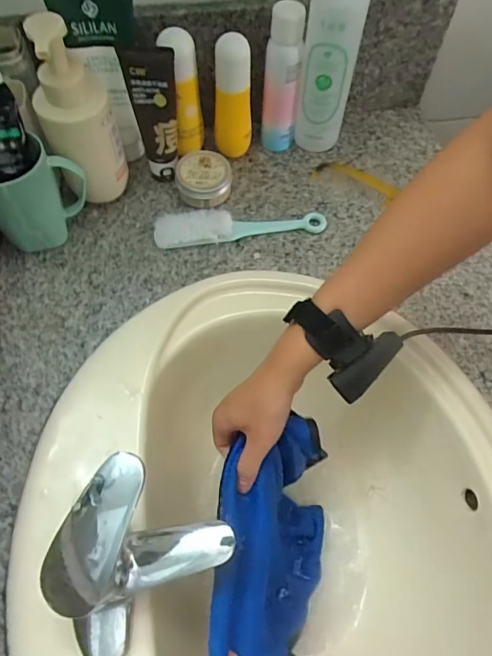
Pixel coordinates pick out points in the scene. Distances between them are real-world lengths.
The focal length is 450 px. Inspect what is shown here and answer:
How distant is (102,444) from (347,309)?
24.9 cm

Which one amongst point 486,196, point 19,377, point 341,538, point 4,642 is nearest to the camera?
point 486,196

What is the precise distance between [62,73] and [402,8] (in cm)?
40.4

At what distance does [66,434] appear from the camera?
0.422 m

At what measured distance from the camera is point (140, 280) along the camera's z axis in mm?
514

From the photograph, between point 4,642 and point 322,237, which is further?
point 322,237

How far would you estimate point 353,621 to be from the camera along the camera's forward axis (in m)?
0.475

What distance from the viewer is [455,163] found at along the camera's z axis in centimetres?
30.2

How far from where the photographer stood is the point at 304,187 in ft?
1.916

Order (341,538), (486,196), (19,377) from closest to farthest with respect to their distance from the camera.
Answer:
(486,196)
(19,377)
(341,538)

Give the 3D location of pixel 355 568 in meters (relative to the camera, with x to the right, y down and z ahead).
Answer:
(0.122, 0.268, 0.502)

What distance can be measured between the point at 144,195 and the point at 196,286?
156 millimetres

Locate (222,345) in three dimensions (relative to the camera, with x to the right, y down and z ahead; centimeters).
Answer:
(-2.6, 2.0, 49.6)

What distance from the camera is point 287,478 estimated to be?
47.5 cm

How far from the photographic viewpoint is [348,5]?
1.487 ft

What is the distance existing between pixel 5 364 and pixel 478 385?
487 mm

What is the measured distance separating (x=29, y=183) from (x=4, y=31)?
0.183 m

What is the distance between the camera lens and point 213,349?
491 mm

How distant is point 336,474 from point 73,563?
12.38 inches

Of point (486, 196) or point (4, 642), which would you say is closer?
point (486, 196)

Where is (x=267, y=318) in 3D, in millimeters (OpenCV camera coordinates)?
(25, -11, 508)

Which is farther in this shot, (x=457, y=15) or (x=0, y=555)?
(x=457, y=15)

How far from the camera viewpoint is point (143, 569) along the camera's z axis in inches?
13.50
